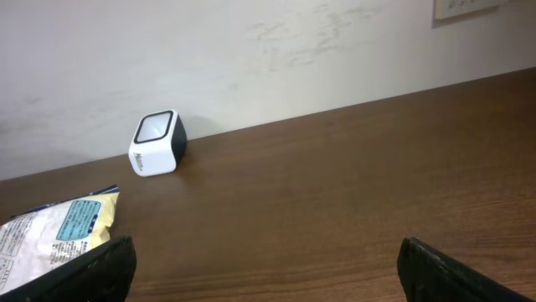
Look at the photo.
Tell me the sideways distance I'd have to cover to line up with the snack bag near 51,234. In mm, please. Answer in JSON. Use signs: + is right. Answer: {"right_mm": -261}
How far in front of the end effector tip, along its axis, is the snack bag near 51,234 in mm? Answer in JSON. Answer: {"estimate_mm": 181}
